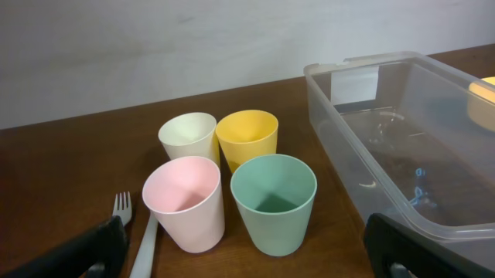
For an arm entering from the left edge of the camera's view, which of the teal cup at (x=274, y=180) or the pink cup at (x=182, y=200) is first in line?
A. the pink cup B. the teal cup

A. the pink cup

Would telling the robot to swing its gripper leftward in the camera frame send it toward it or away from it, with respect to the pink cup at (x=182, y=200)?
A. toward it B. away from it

A. toward it

